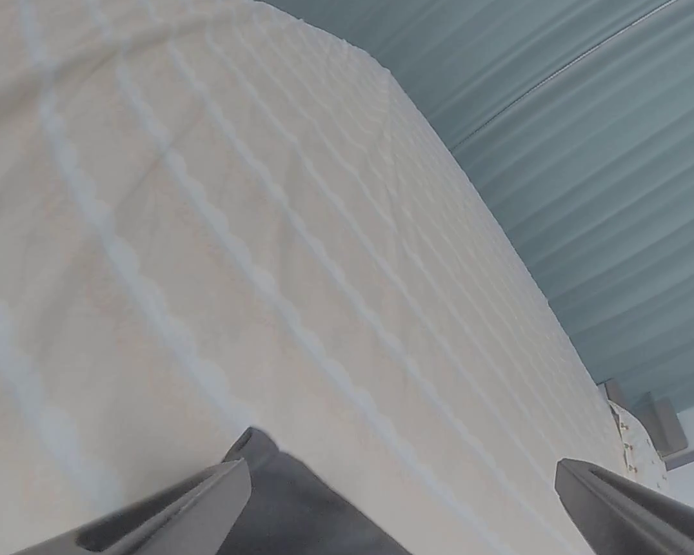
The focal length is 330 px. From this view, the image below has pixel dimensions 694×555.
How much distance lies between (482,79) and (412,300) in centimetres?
120.5

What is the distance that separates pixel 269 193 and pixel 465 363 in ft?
0.935

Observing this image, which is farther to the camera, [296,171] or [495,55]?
[495,55]

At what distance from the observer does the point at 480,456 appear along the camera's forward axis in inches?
11.71

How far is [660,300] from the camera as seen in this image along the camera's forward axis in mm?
1034

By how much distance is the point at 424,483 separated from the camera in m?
0.231

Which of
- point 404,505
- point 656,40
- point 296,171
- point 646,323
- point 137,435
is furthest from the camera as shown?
point 646,323

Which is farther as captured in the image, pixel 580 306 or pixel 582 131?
pixel 580 306

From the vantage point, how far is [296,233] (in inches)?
11.35

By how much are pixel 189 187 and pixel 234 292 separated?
8.7cm

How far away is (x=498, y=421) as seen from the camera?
14.22 inches

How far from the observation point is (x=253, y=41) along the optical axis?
0.432 metres

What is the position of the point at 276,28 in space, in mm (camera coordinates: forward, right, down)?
(521, -137, -439)

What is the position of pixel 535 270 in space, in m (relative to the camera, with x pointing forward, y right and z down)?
(1.282, 0.792, -0.040)

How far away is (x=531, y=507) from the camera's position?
0.309 metres

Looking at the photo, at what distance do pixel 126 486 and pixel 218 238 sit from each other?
0.161 meters

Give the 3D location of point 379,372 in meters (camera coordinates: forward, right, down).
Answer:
(0.268, 0.026, 0.078)

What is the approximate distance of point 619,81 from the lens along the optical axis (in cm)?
89.0

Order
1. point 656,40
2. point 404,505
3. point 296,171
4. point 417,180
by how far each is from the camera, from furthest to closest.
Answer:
point 656,40 > point 417,180 > point 296,171 > point 404,505

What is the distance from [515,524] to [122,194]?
17.86 inches

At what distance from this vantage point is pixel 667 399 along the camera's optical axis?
1.124 m

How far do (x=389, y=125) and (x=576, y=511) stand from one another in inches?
28.20

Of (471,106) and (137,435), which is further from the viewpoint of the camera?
(471,106)
